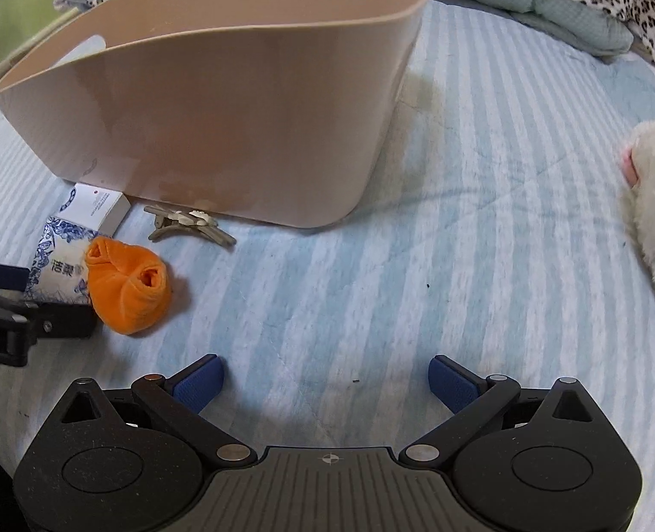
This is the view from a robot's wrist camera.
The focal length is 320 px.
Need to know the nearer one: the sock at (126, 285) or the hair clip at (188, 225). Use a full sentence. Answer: In the depth comparison of the sock at (126, 285) and the hair clip at (188, 225), the closer one is the sock.
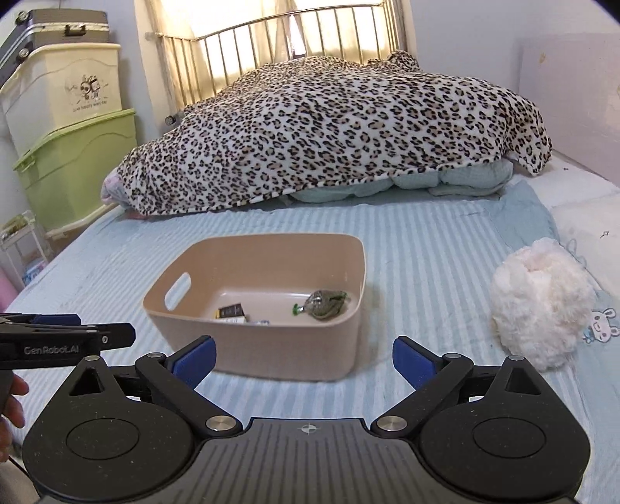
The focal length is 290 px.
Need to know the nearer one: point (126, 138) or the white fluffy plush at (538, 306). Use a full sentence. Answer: In the depth comparison of point (126, 138) and the white fluffy plush at (538, 306), the closer one is the white fluffy plush at (538, 306).
